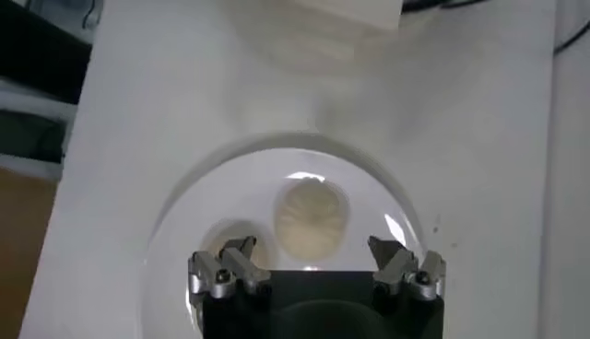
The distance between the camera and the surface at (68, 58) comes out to 79cm.
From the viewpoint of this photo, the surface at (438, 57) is 40cm away.
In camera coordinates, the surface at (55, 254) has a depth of 32cm.
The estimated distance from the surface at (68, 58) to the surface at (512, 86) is 98cm.
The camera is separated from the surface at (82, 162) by 33cm.
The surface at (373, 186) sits 35cm from the camera.
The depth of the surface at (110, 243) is 33cm.
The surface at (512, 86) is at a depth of 41cm.
